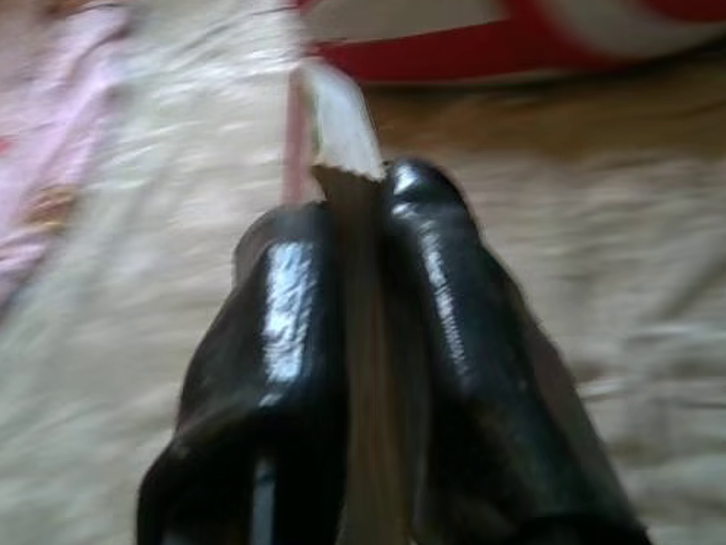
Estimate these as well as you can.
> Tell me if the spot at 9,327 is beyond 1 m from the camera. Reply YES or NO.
NO
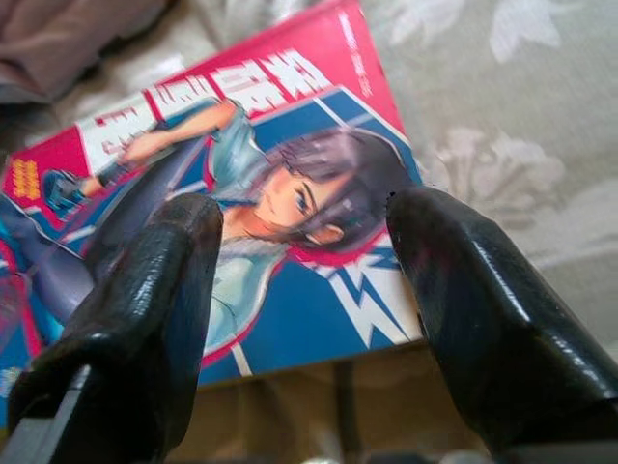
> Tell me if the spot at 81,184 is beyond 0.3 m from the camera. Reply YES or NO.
NO
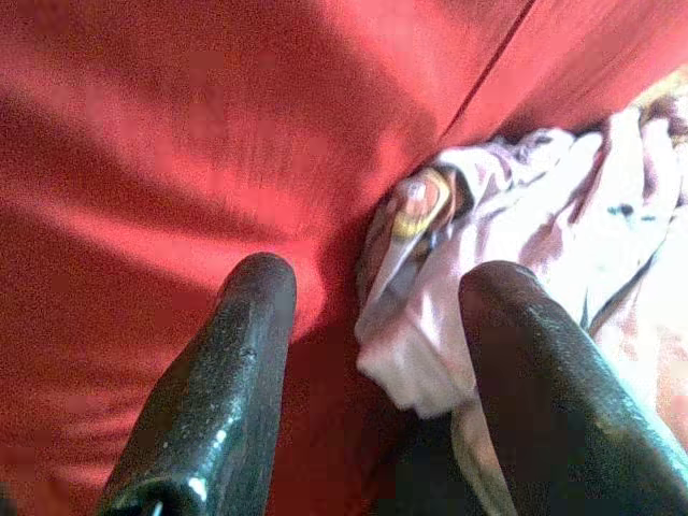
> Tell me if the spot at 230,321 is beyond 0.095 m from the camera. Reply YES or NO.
NO
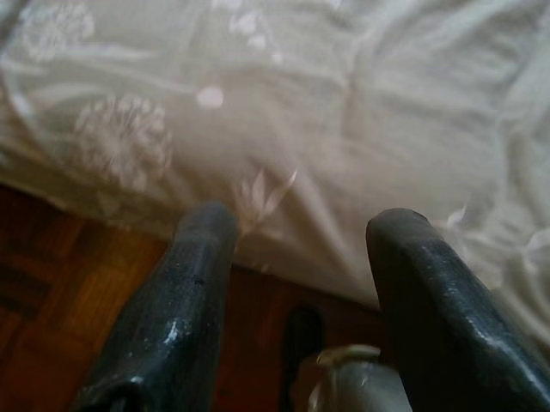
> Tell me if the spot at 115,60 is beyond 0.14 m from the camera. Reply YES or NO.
YES
